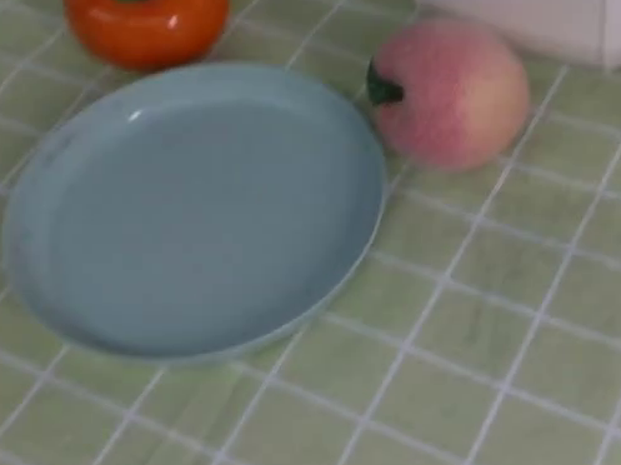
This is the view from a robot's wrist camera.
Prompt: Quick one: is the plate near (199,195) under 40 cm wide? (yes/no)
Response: Yes

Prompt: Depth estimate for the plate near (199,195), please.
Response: 57.5 cm or so.

